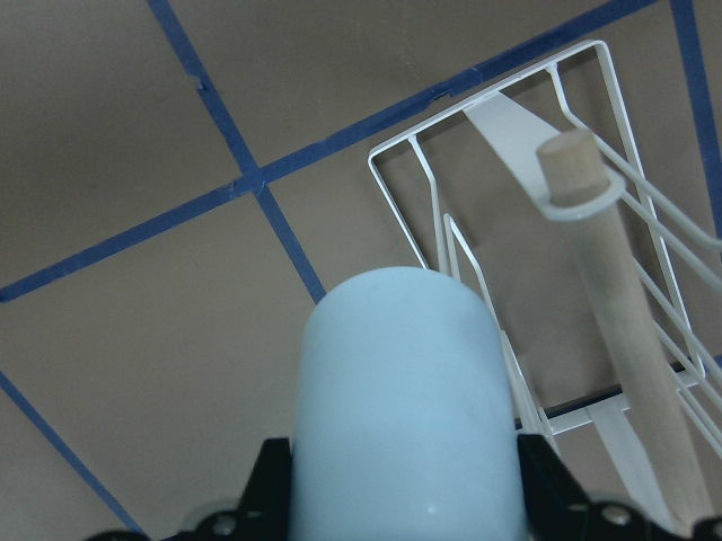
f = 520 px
Ranking the point at (x=160, y=54) and the point at (x=36, y=347) by depth, the farther comes out as the point at (x=36, y=347).
The distance between the camera and the point at (x=536, y=95) comes out to 27.7 centimeters.
The camera sees the point at (x=657, y=169) at a depth of 29.4 centimeters.
